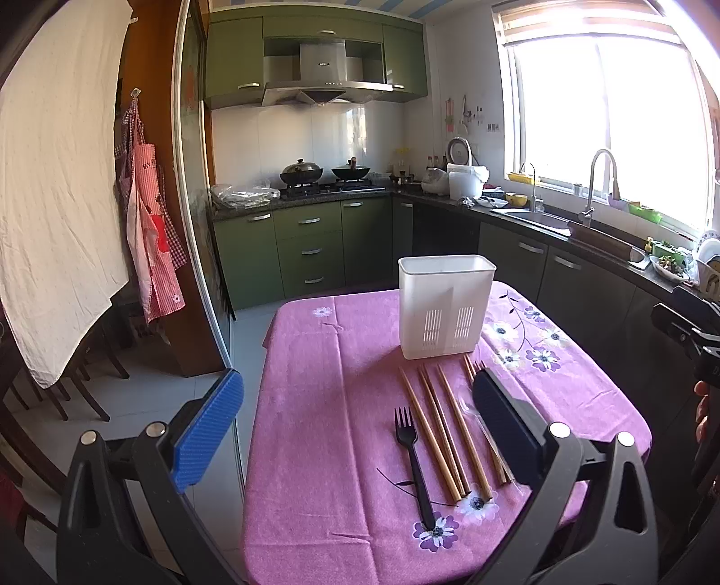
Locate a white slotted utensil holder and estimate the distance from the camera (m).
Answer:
(446, 306), 0.397 m

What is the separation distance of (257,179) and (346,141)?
2.753 ft

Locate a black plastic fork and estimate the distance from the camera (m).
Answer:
(416, 468), 0.268 m

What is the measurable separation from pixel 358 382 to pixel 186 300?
111.7 cm

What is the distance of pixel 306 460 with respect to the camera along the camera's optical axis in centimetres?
28.7

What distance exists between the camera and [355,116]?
2099 mm

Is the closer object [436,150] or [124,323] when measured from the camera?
[124,323]

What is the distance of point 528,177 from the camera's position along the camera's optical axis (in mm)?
1362

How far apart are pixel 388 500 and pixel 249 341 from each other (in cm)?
164.4

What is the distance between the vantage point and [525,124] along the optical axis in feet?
4.421

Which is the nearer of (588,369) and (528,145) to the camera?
(588,369)

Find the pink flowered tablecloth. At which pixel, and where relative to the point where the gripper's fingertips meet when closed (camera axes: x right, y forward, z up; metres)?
[324, 405], offset (-0.045, 0.239, -0.122)

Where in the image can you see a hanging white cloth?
(54, 180)

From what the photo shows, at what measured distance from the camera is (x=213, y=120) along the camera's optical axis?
1672mm

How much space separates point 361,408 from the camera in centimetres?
36.1

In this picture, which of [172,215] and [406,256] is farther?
[406,256]

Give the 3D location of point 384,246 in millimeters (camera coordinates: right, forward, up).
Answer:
(210, 2118, 374)

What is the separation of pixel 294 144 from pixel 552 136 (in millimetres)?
1941

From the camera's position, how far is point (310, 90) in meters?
1.580

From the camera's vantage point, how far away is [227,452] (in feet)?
3.168

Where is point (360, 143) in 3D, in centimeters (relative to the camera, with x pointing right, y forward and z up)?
(3.4, 222.4, 136.3)
